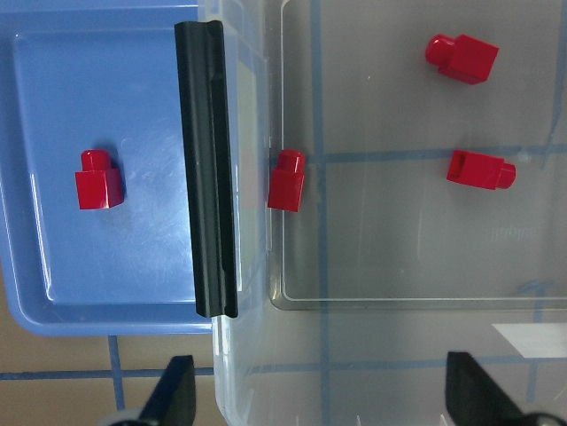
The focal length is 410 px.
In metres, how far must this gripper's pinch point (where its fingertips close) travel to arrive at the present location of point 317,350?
0.313

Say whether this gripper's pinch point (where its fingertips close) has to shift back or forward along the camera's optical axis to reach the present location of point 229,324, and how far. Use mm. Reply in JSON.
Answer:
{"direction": "forward", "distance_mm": 105}

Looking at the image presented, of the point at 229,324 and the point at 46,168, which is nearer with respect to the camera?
the point at 229,324

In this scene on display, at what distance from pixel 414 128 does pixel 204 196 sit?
256 mm

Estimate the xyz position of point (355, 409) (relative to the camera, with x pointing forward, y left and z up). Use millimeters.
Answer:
(473, -81, -224)

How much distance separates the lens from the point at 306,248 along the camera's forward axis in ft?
1.430

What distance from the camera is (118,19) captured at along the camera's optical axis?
0.382 m

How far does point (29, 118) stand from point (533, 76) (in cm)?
50.4

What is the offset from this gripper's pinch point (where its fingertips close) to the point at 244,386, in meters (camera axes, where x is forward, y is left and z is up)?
(0.140, 0.042, -0.068)

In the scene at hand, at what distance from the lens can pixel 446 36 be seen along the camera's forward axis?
1.221 ft

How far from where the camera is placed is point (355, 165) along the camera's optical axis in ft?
1.377

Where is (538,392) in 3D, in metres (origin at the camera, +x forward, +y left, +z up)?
(0.468, -0.289, -0.204)

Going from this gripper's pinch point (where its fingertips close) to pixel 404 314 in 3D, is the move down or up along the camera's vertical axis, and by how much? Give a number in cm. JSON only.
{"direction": "down", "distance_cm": 5.2}

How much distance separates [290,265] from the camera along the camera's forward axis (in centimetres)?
43.9

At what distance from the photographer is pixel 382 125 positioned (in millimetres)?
412

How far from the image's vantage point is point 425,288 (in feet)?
1.457

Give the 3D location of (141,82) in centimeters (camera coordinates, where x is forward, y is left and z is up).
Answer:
(40.6, 14.3, 13.1)

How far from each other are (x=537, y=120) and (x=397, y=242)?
18.4 cm

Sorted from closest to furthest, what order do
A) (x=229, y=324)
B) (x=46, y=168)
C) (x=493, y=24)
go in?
(x=229, y=324) → (x=493, y=24) → (x=46, y=168)

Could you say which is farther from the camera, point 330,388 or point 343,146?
point 330,388

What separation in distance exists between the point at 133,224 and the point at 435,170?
319mm

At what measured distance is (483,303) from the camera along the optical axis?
0.447 metres

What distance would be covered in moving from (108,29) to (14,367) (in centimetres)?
38.7

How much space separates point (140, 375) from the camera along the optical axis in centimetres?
46.8

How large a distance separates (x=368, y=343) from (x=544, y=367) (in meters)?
0.201

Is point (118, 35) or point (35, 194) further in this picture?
point (35, 194)

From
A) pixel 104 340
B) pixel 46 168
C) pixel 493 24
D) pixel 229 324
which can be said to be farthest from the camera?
pixel 104 340
